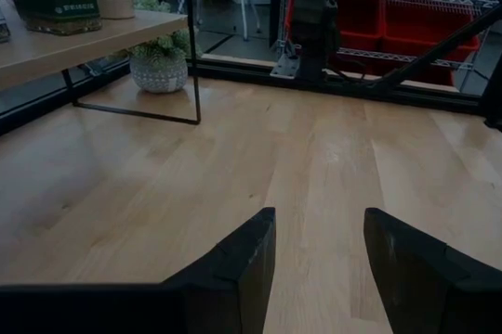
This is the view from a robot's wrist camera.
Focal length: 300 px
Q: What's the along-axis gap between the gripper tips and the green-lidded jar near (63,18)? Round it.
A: about 6 inches
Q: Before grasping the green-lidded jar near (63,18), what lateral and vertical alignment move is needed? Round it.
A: left: 7 inches, up: 3 inches
